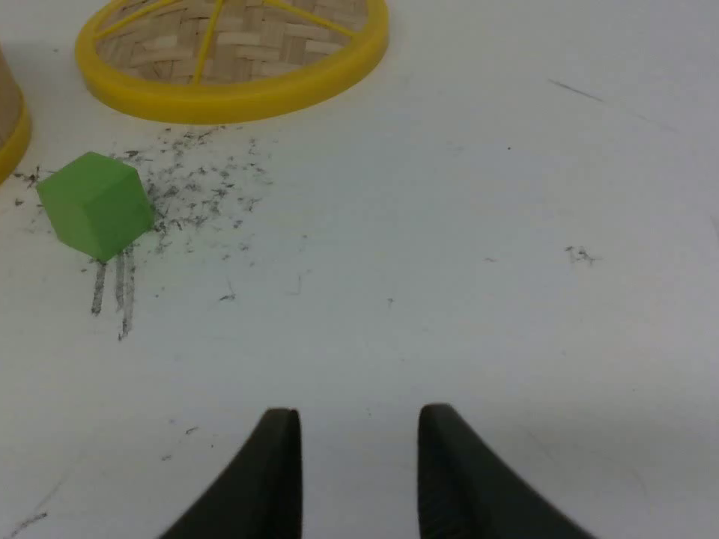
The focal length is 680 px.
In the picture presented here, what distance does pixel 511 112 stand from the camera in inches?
16.02

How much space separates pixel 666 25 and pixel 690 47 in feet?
0.120

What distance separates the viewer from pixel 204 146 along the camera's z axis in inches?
15.55

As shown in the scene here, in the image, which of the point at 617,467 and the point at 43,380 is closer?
the point at 617,467

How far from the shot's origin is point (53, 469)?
237mm

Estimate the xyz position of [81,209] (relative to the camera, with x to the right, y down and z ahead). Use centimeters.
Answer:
(-12.5, -2.7, 30.1)

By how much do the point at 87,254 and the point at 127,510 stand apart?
14.4 centimetres

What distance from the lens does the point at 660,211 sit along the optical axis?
33.2 cm

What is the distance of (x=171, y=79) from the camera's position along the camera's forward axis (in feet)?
1.365

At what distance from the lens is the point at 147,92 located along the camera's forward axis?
40.9 cm

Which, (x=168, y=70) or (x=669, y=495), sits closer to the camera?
(x=669, y=495)

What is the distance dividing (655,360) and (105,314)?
0.744 feet

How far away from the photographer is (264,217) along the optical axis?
1.121ft

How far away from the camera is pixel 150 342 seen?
281 millimetres

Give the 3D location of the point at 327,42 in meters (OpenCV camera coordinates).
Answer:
(-0.021, -0.147, 0.441)

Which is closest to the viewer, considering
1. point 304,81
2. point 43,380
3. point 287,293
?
point 43,380

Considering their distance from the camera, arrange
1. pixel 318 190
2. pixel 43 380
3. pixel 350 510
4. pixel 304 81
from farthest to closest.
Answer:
pixel 304 81 → pixel 318 190 → pixel 43 380 → pixel 350 510

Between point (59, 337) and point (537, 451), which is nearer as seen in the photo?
point (537, 451)

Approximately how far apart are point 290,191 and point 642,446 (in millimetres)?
206

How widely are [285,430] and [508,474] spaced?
34 millimetres

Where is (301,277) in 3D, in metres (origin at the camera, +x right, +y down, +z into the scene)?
(-0.026, 0.004, 0.308)

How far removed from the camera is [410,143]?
38.6cm
